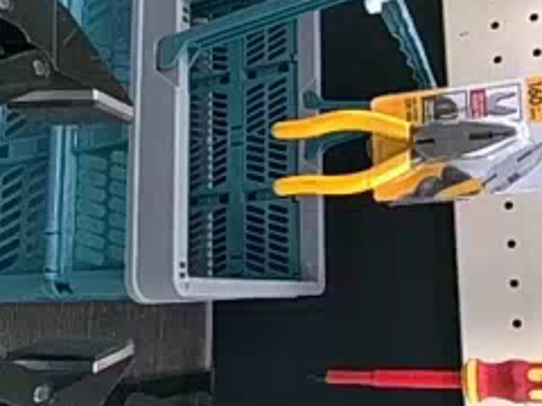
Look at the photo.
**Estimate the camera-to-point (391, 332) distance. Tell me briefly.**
Point (391, 332) sits about 395 mm away.

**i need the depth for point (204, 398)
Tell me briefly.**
I'd estimate 467 mm.

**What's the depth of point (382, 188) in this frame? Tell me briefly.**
The camera is 314 mm from point (382, 188).

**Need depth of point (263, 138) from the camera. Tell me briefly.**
About 443 mm.

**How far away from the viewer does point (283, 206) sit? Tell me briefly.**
Somewhere near 429 mm.

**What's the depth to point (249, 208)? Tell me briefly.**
Roughly 438 mm from the viewpoint.

